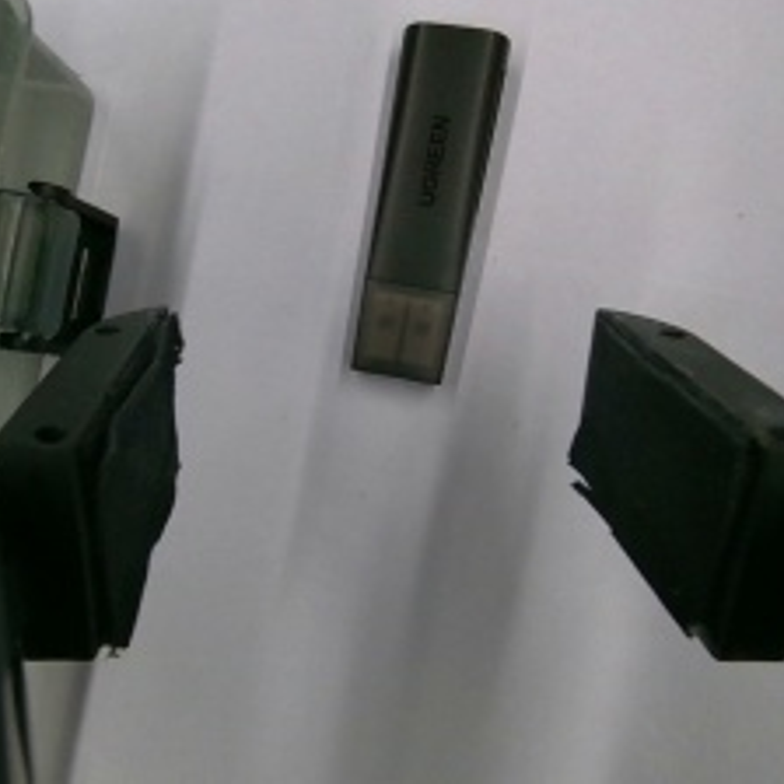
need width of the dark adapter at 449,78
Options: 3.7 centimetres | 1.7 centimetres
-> 1.7 centimetres
